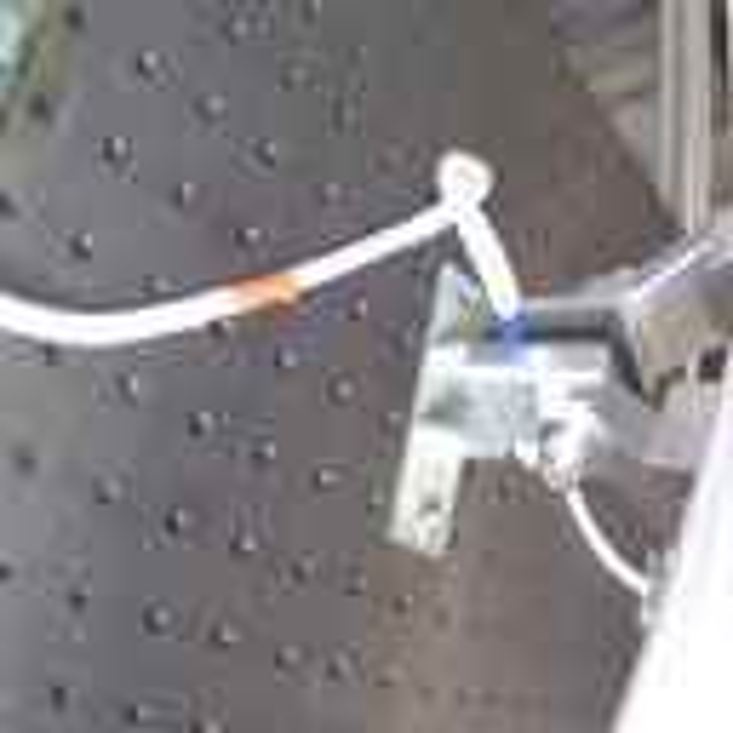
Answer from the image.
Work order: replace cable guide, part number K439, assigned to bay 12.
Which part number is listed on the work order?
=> K439
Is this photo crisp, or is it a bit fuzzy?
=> It's quite blurry and low in detail, with some bright areas washed out.
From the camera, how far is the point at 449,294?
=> 26 centimeters
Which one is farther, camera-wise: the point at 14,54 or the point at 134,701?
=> the point at 134,701
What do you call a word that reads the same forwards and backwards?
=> A palindrome
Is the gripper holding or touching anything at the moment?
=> I can't tell; no gripper is clearly visible
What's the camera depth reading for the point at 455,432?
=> 24 centimeters
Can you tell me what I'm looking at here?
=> A white cable with an orange band runs across a dark board dotted with rows of holes, toward a metal bracket and other metal parts on the right.
